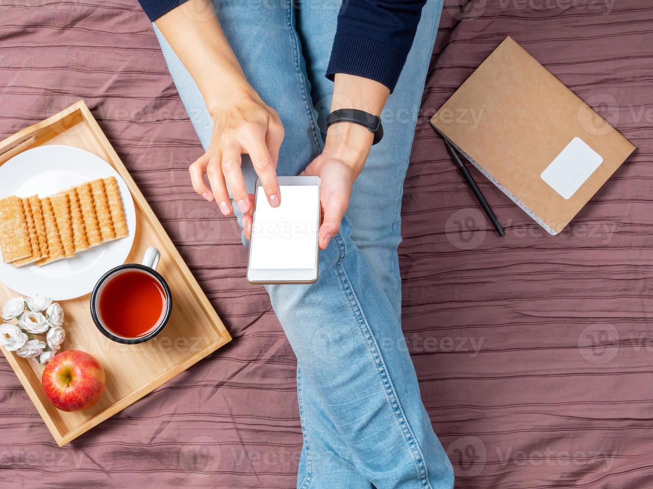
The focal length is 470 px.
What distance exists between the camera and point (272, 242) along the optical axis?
1.87ft

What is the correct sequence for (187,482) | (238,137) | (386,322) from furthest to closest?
(187,482), (386,322), (238,137)

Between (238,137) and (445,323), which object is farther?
(445,323)

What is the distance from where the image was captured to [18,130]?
89 centimetres

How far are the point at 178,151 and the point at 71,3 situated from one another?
36cm

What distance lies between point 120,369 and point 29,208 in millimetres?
309

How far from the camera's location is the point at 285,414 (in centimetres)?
86

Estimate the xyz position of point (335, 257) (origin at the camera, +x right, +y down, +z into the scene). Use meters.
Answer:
(0.01, 0.02, 0.66)

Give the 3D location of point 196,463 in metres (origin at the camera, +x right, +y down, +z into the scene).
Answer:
(-0.24, 0.40, 0.85)

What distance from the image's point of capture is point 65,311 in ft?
2.61

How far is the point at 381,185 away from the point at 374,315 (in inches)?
8.9

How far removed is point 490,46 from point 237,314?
72 centimetres

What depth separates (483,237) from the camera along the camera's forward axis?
0.89m

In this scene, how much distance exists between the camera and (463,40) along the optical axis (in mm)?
924

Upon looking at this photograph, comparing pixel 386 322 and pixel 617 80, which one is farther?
pixel 617 80

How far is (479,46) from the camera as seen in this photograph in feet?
3.03

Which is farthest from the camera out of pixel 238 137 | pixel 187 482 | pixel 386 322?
pixel 187 482

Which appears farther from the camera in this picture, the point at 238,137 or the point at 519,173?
the point at 519,173

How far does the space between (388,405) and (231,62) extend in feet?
1.77

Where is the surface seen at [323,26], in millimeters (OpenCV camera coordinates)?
(-5, -360, 773)

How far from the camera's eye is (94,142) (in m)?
0.85

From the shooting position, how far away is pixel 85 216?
764 mm

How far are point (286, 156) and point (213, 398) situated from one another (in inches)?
18.5
